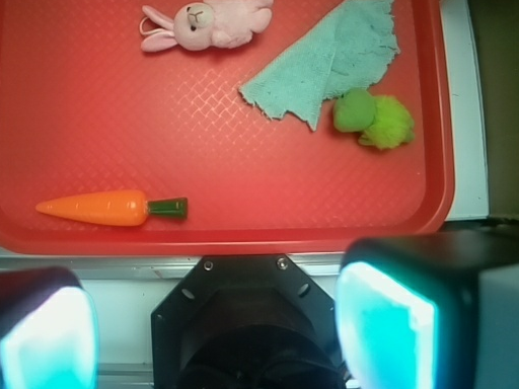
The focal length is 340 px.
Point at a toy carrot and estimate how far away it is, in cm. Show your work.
Location: (110, 209)
Endpoints: (35, 208), (188, 208)
Apparent span = 188 - 35 = 153 px
Physical span ~ 12.9 cm
Depth = focal length * physical span / apparent span = 340 * 12.9 / 153 = 28.7 cm
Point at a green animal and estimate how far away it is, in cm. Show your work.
Location: (373, 120)
Endpoints: (333, 110), (412, 129)
Apparent span = sqrt((412 - 333)**2 + (129 - 110)**2) = 81 px
Physical span ~ 6.8 cm
Depth = focal length * physical span / apparent span = 340 * 6.8 / 81 = 28.5 cm
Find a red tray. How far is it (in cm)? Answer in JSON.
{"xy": [217, 239], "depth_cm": 27.5}
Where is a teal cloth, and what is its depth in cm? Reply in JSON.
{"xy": [334, 59], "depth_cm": 29.1}
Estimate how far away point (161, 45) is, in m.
0.284
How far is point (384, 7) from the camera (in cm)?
29.6
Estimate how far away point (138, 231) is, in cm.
27.9
